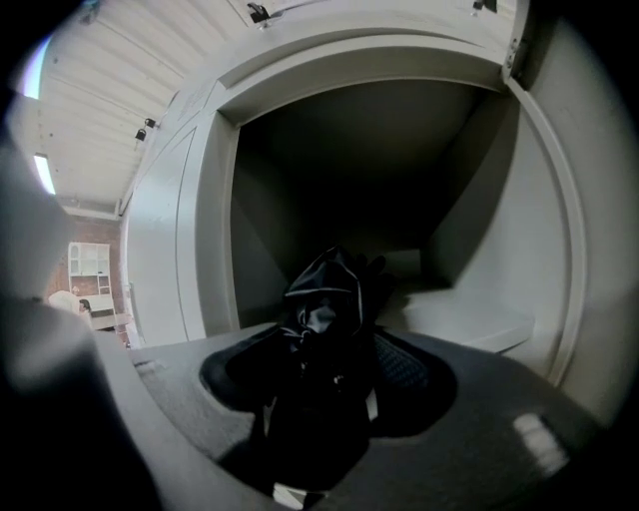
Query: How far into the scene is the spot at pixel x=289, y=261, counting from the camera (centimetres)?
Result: 25.4 cm
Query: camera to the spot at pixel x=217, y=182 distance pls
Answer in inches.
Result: 3.7 in
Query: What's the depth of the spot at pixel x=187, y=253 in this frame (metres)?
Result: 0.084 m
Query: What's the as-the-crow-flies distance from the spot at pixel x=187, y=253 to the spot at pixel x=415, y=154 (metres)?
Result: 0.334 m
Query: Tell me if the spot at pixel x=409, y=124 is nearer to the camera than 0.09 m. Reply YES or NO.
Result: NO
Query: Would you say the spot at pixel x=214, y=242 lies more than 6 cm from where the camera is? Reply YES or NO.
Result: YES
